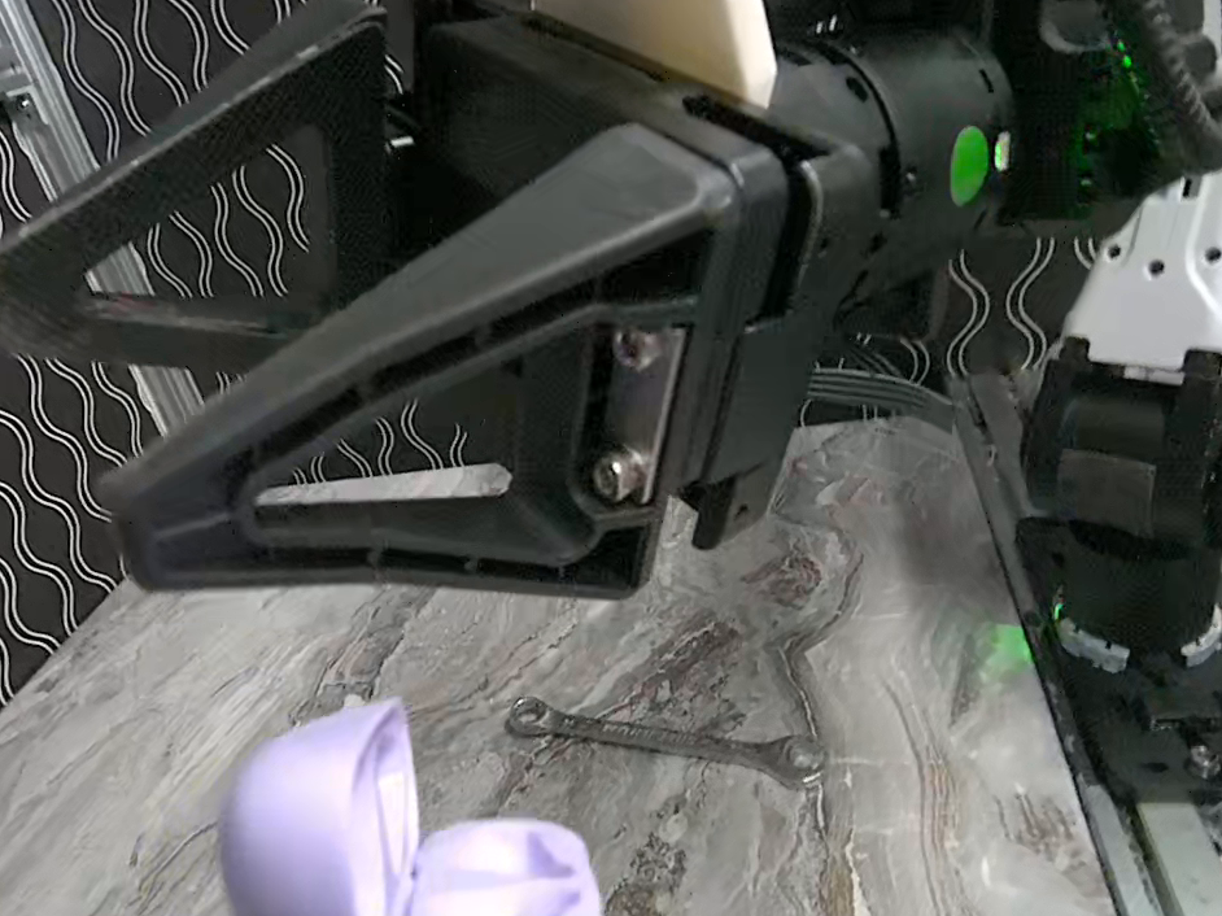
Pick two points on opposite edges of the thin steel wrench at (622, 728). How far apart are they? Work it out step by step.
Physical size ≈ 18.0 cm
Endpoints: (510, 708), (823, 766)
Size in pixels = √((823 - 510)² + (766 - 708)²) = 318 px
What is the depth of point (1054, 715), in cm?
42.9
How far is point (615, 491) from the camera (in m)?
0.131
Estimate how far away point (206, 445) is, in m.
0.100
